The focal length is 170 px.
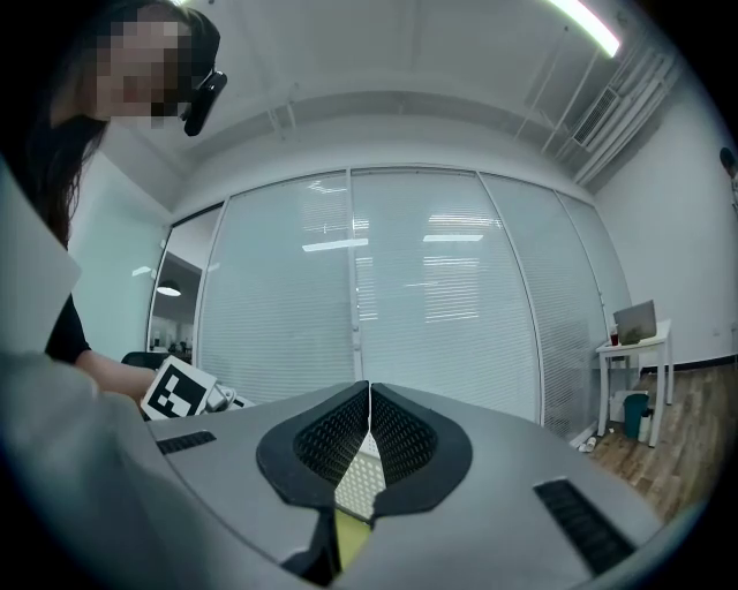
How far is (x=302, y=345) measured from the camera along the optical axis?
0.865 m

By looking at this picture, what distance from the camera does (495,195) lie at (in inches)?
45.78

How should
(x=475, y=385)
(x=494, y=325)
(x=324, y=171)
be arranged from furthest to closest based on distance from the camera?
(x=324, y=171) → (x=494, y=325) → (x=475, y=385)

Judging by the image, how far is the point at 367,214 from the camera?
42.96 inches

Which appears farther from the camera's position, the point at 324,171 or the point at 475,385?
the point at 324,171

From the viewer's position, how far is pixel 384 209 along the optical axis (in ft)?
3.626

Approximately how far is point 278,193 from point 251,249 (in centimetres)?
51.7

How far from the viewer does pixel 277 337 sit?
0.875 m

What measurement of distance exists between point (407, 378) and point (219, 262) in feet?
4.703

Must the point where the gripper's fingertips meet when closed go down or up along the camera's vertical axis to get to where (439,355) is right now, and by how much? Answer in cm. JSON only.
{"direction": "down", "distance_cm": 27.3}

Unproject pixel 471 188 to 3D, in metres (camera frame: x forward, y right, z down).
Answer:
(1.181, 0.826, -0.857)

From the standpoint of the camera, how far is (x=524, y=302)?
911 millimetres

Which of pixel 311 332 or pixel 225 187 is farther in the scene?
pixel 225 187

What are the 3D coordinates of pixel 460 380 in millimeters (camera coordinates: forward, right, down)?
(805, 481, 465)

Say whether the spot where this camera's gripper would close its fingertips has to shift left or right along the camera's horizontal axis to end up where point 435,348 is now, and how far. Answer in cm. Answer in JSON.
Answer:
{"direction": "right", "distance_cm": 34.9}

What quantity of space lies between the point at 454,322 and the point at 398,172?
1196 millimetres

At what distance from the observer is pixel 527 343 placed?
2.752ft

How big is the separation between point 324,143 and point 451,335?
6.331 ft

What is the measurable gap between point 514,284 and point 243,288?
1.734m

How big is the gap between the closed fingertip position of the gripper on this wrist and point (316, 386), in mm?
858

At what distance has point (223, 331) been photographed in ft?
2.878

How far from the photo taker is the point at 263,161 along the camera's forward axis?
1.294m

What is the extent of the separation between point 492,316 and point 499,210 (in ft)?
2.861

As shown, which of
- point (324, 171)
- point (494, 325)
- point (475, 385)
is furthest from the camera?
point (324, 171)

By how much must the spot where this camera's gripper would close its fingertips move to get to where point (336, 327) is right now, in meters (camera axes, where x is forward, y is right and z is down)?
(0.783, -0.169, 0.129)

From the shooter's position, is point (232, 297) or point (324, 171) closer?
point (232, 297)

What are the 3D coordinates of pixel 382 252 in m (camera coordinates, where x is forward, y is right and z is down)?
(1.011, 0.074, -0.238)
